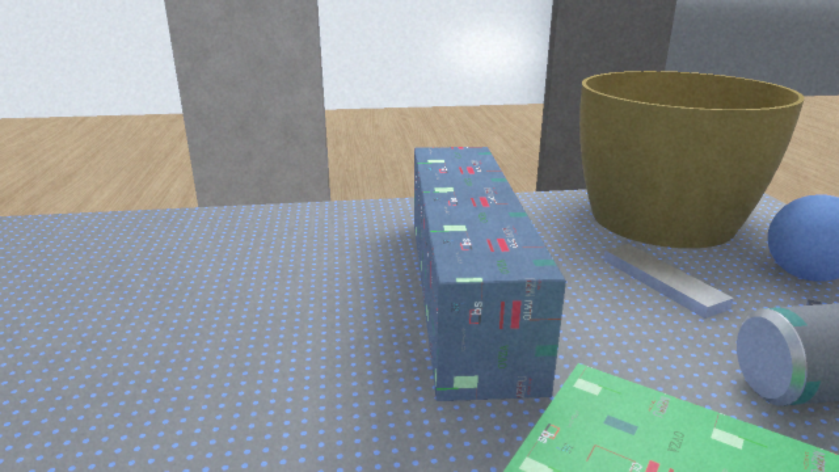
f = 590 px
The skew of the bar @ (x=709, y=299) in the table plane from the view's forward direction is 27 deg.
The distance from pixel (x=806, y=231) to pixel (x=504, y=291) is 27.4 cm.
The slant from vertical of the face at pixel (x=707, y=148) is 5 deg.
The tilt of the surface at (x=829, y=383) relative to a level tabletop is 89 deg.
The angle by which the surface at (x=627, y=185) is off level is 77 deg.
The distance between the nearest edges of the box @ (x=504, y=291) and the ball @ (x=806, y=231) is 20.7 cm.
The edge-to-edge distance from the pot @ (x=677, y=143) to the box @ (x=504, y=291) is 8.8 cm.
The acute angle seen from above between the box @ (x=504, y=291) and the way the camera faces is 3 deg.
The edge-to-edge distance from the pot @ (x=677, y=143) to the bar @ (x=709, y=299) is 2.5 cm.
